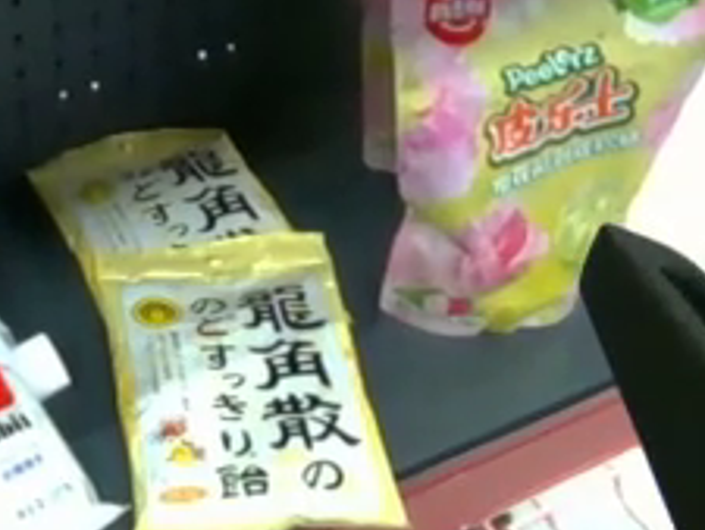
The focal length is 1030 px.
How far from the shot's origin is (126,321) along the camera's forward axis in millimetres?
541

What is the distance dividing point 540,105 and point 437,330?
0.460 ft

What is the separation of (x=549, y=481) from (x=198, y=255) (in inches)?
9.09

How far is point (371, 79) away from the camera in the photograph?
660 mm

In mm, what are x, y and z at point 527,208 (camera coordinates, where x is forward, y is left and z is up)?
(568, -87, 28)

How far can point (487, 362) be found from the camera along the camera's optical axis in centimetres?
60.0

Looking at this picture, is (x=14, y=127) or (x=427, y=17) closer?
(x=427, y=17)

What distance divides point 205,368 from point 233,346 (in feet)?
0.072

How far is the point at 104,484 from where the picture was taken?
485 millimetres

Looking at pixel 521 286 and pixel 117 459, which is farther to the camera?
pixel 521 286

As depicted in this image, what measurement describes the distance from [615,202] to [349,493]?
22.3 centimetres

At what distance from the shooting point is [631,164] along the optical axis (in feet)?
1.920

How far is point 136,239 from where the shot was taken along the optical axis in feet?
1.931

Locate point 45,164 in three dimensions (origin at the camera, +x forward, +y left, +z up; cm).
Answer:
(63.3, 19.4, 6.4)

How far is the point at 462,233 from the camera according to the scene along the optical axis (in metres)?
0.558

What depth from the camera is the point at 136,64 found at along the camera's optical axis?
2.069ft

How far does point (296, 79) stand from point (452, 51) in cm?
22.2

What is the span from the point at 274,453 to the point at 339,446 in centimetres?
3.3

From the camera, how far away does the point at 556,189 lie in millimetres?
572

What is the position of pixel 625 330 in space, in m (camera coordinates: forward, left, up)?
(0.130, -0.031, -0.008)
